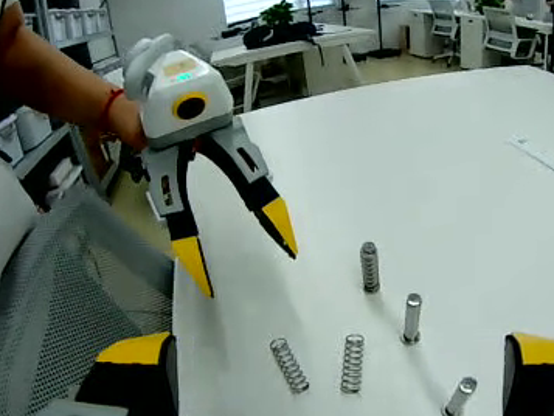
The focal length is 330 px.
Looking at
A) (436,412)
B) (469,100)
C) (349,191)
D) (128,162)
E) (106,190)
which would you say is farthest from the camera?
(106,190)

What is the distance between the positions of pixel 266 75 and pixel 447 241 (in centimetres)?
373.9

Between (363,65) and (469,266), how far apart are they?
445.7cm

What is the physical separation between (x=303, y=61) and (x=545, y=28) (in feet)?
8.679

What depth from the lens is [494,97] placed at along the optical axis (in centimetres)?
66.5

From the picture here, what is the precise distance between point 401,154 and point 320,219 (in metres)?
0.205

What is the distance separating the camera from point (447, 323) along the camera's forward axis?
10.00 inches

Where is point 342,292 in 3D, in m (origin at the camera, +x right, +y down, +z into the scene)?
(0.064, 0.086, 0.319)

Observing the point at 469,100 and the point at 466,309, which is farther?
the point at 469,100

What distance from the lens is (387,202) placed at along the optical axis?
1.375 ft

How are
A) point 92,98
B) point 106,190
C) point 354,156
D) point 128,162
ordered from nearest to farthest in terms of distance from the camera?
point 92,98, point 354,156, point 128,162, point 106,190

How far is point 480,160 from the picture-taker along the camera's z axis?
44.9cm

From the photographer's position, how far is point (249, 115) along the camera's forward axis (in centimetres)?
83.8

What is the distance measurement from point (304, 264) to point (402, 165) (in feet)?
0.804

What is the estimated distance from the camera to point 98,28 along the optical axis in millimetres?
2388

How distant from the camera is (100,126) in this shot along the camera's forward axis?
32.7cm

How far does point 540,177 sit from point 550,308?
0.254 metres

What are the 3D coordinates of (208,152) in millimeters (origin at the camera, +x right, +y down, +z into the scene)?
(-64, -49, 294)

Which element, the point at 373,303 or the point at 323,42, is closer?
the point at 373,303

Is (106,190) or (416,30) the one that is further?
(416,30)

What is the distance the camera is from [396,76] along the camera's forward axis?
3445 millimetres

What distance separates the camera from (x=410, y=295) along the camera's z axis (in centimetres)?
22.6

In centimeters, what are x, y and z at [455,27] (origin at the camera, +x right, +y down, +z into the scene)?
(216.9, -230.7, 321.6)
